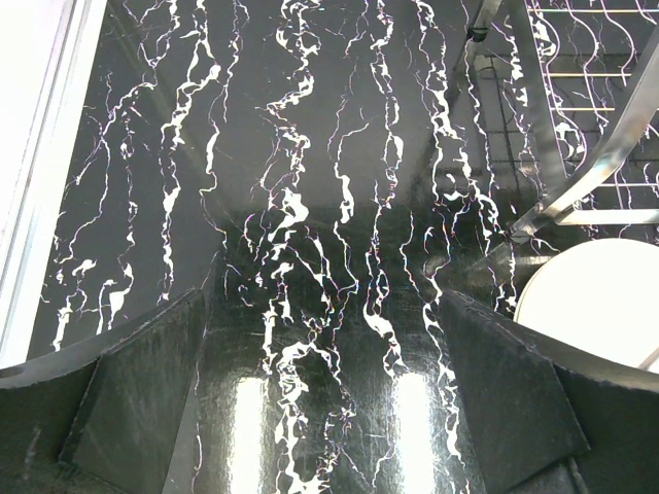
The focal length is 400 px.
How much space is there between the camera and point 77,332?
36.3 cm

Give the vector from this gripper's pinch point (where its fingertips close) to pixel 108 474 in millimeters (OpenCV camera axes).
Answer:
(-45, 28, -66)

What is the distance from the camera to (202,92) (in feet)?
1.458

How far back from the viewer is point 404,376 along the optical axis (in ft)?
1.159

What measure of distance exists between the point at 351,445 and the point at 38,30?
1.939 ft

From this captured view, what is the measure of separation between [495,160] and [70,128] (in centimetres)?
45.8

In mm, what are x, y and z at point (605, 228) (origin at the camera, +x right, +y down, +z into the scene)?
(274, -22, 397)

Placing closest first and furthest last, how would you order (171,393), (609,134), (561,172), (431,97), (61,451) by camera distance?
1. (61,451)
2. (171,393)
3. (609,134)
4. (561,172)
5. (431,97)

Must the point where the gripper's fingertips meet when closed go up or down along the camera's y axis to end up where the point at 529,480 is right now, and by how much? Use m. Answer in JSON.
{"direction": "down", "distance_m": 0.031}

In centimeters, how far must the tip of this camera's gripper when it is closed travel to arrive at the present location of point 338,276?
23.2

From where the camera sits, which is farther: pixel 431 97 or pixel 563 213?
pixel 431 97

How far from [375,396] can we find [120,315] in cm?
24.3

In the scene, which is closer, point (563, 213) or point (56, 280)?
point (563, 213)

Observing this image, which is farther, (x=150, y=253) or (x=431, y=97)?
(x=431, y=97)

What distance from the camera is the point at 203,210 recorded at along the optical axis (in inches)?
15.76

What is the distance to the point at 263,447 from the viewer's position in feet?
1.099

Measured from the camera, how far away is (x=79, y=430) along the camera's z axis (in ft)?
0.241

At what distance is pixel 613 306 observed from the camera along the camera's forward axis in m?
0.358

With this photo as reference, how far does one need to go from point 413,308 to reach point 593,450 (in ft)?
1.008

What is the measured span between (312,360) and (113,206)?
0.825 ft

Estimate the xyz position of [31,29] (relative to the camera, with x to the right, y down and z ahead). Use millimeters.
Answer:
(-357, -264, 474)

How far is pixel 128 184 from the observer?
40.9 centimetres

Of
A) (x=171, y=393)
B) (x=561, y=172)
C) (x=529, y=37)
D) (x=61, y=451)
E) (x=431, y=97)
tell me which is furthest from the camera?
(x=431, y=97)

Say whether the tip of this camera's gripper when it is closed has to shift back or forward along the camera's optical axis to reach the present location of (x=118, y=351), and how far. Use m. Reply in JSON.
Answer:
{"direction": "back", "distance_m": 0.061}

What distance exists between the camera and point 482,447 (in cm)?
11.3

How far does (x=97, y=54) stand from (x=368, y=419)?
0.495 meters

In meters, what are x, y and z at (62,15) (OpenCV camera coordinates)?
(-0.341, -0.298, 0.504)
